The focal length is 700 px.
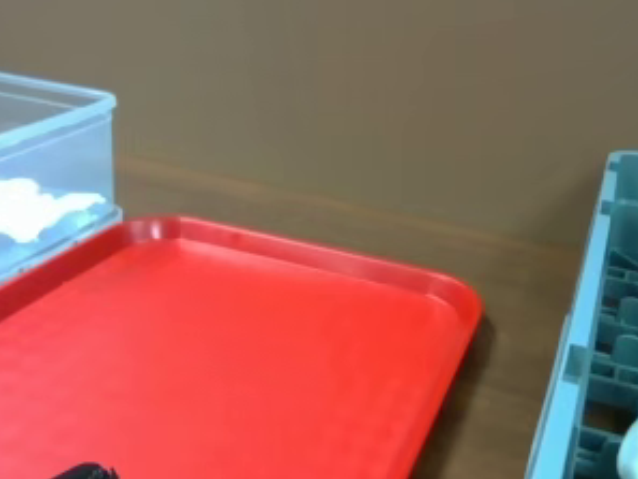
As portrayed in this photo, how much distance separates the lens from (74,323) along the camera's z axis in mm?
483

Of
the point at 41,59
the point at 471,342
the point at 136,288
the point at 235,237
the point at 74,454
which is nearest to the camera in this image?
the point at 74,454

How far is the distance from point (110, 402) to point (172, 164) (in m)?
0.39

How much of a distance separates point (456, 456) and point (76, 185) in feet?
1.21

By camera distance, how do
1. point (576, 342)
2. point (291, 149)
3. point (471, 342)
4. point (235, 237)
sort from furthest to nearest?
1. point (291, 149)
2. point (235, 237)
3. point (471, 342)
4. point (576, 342)

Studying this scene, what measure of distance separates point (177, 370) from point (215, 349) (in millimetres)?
30

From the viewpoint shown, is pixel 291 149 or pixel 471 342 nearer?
pixel 471 342

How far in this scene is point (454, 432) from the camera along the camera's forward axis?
38.3 cm

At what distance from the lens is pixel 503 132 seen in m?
0.59

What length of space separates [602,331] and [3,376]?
36.8 centimetres

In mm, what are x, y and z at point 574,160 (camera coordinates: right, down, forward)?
(220, -69, 573)

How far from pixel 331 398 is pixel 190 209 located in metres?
0.30

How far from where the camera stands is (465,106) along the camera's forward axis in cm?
59.8

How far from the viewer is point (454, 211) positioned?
64.2 cm

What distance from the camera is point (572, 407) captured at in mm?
244

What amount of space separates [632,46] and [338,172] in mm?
293

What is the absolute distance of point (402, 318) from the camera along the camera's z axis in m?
0.49

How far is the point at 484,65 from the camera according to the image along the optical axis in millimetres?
577

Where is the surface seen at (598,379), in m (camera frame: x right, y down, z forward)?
(0.167, 0.084, 0.395)

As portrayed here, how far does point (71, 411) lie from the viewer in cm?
40.3

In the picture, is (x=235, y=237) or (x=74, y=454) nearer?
(x=74, y=454)

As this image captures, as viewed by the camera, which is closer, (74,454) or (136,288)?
(74,454)

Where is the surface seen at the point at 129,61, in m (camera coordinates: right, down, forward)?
(-0.181, -0.176, 0.733)
